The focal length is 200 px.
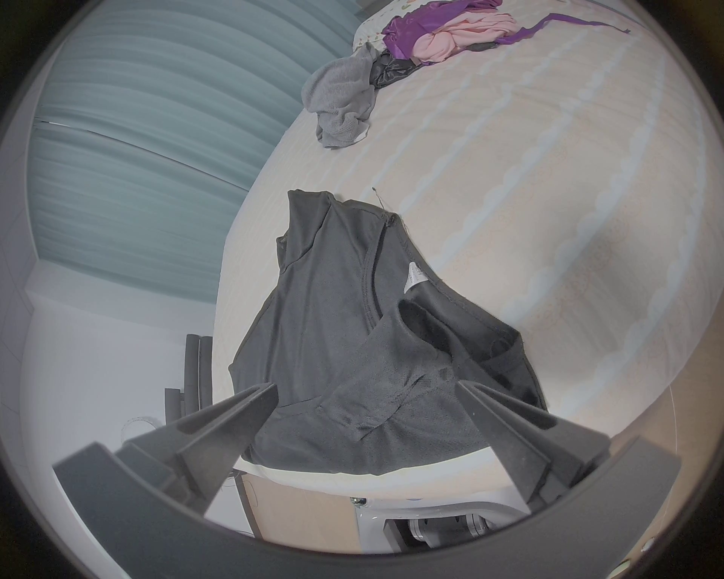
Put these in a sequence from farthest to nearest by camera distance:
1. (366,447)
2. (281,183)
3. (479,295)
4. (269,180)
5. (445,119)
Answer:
(269,180)
(281,183)
(445,119)
(366,447)
(479,295)

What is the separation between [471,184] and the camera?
157 mm

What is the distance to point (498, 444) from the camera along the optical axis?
0.167 feet

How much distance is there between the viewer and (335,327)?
0.762 ft

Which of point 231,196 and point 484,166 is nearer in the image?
point 484,166

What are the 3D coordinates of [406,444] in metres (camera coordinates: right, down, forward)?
(0.039, 0.133, 0.137)

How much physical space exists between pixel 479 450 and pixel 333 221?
0.30m

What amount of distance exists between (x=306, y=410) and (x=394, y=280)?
8.30 inches

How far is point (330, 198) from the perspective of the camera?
27.0 cm

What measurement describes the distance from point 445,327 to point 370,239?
0.422 ft

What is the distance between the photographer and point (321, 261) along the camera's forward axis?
0.906ft

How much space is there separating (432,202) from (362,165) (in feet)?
0.51

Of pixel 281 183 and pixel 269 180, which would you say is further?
pixel 269 180

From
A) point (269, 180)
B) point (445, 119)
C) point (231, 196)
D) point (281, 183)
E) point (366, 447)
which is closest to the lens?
point (366, 447)

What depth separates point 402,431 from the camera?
143 mm

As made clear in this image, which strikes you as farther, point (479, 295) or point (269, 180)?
point (269, 180)

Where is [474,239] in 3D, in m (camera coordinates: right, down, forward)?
(0.097, -0.042, 0.150)

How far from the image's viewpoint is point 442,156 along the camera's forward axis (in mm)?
184

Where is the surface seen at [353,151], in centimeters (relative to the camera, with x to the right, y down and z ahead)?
(-1.3, -24.6, 30.5)

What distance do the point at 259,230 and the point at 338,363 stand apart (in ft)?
1.86

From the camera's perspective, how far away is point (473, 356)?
12.7 centimetres

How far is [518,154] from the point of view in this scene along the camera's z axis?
12.6cm

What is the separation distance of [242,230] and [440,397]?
41.00 inches
